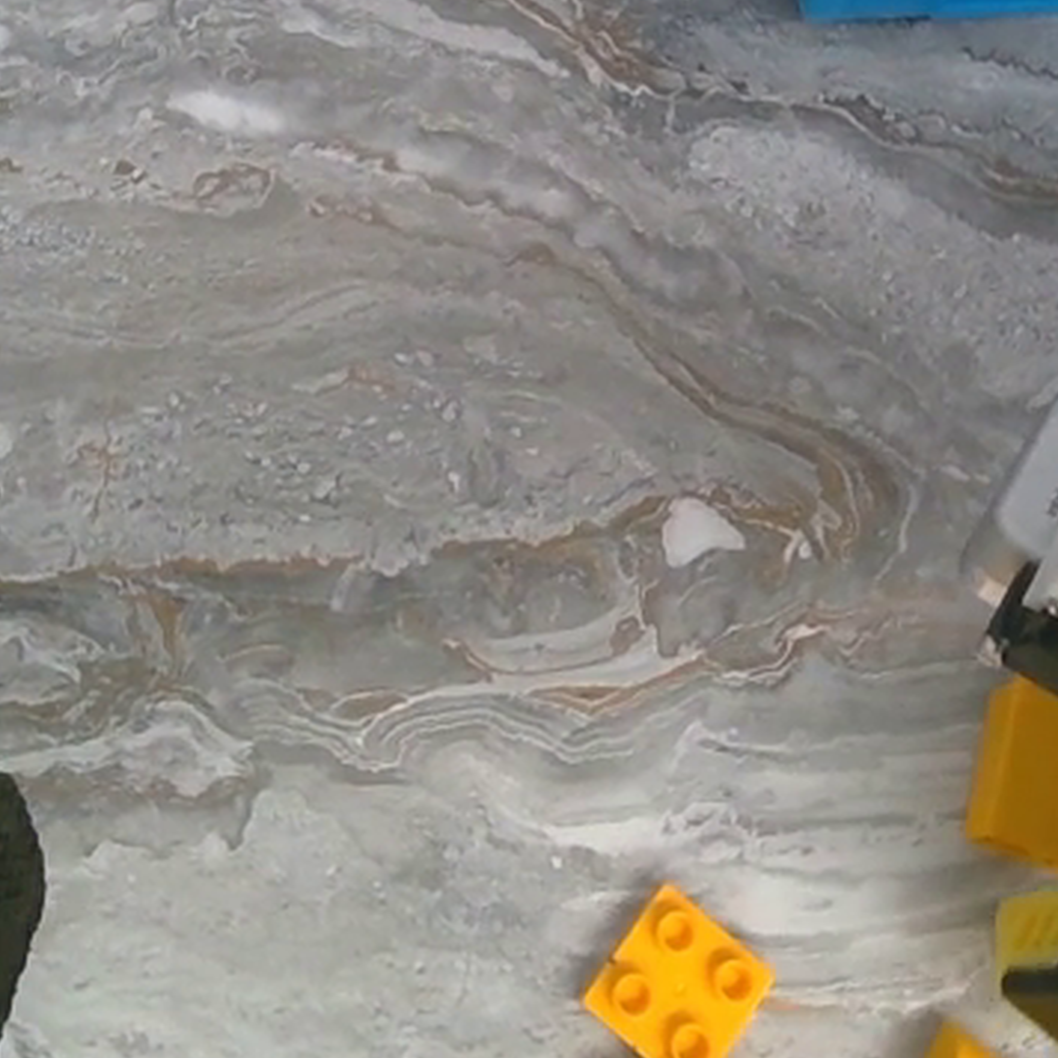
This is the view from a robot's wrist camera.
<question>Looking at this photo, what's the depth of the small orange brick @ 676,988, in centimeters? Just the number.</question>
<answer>25.3</answer>
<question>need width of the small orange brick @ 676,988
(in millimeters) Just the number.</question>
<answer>33</answer>
